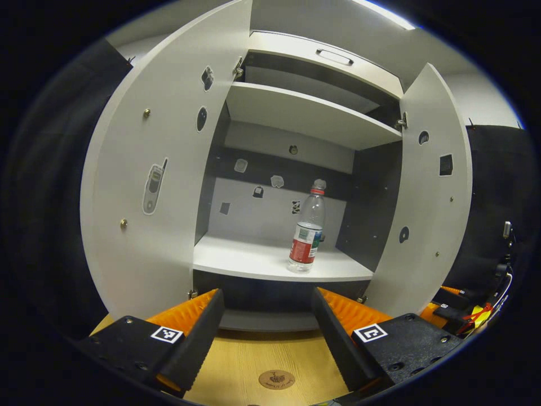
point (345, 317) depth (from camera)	85 mm
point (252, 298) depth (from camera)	493 mm
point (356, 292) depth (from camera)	425 mm
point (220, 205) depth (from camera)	599 mm
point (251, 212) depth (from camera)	614 mm
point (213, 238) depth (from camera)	528 mm
